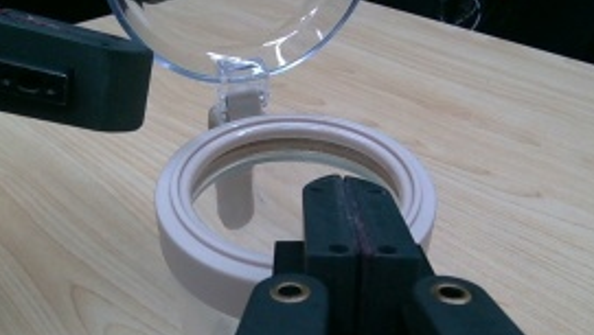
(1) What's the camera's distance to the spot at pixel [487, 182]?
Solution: 29.0 centimetres.
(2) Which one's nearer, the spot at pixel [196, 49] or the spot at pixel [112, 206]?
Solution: The spot at pixel [196, 49].
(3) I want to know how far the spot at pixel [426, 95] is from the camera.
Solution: 38.4 centimetres.
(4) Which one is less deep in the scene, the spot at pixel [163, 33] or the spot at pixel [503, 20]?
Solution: The spot at pixel [163, 33].
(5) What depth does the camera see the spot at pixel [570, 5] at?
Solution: 141.3 centimetres.
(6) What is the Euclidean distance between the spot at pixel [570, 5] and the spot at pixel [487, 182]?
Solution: 140.2 centimetres.
